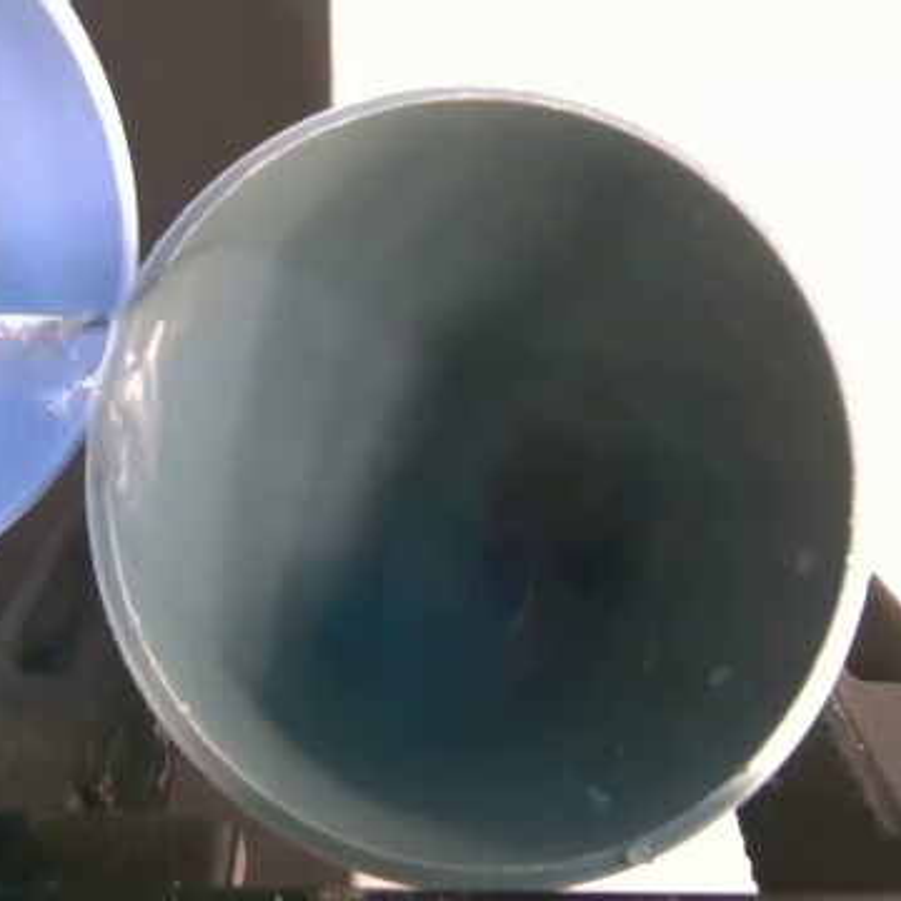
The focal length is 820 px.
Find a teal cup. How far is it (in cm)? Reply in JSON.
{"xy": [486, 489], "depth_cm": 13.6}
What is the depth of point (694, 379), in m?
0.09
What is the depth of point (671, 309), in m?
0.09
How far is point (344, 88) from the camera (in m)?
0.32
